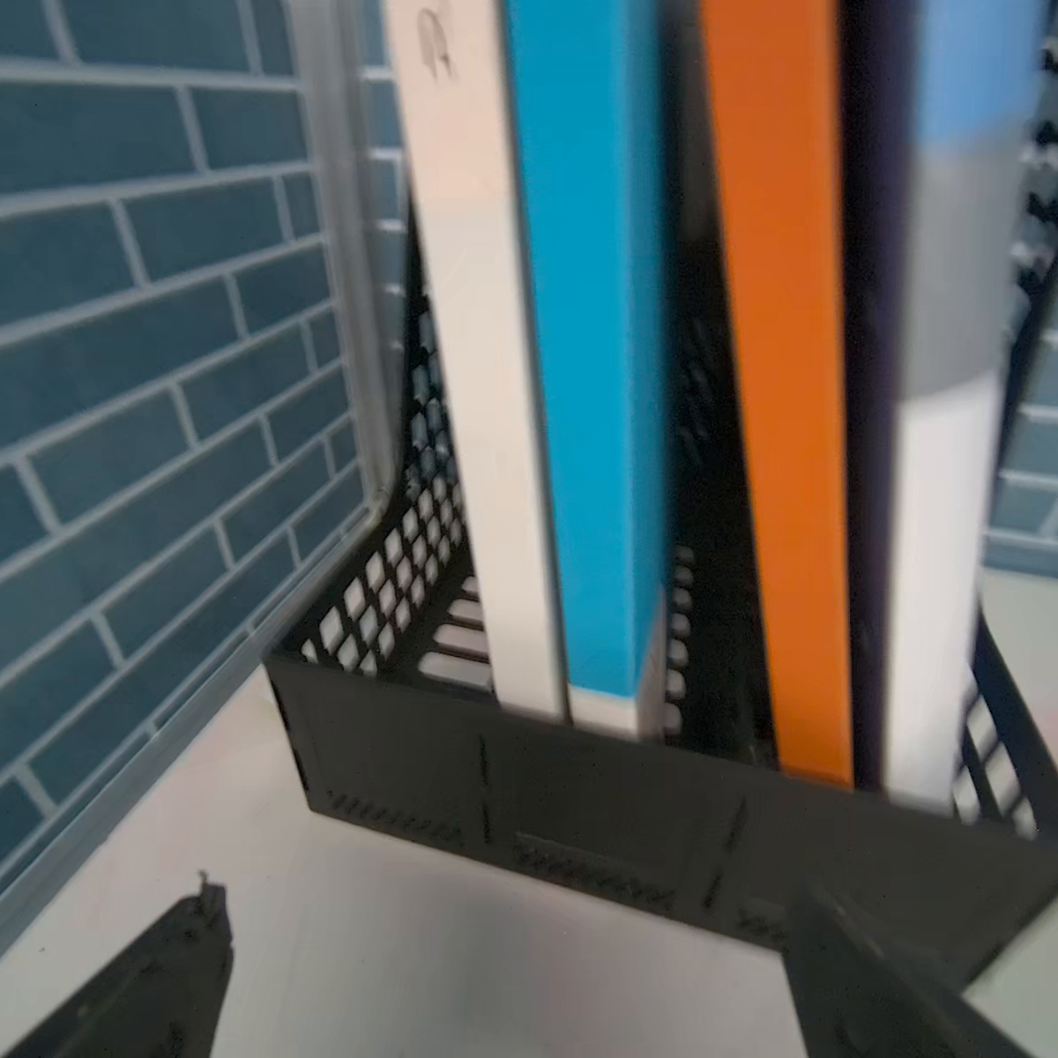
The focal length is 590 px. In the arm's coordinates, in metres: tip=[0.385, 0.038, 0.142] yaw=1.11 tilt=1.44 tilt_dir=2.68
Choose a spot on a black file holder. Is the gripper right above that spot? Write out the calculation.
Black file holder: pixel (592, 826)
Spot straight below the gripper: below the image
Error right in the image ≈ 0.029 m
Error up in the image ≈ 0.067 m
Image right, in the arm's axes = (cos(yaw), sin(yaw)) = (cos(1.11), sin(1.11)) = (0.445, 0.896)
Image up, in the arm's axes = (-sin(yaw), cos(yaw)) = (-0.896, 0.445)
Move = error right × image right + error up × image up = 0.029 × (0.445, 0.896) + 0.067 × (-0.896, 0.445) = (-0.047, 0.056) m
Goal = tip + move = (0.385, 0.038) + (-0.047, 0.056) = (0.338, 0.094) m
Distance to move = √((-0.047)² + 0.056²) = 0.073 m
Lined up (within 0.02 m)? 0.073 ≥ 0.02, so no
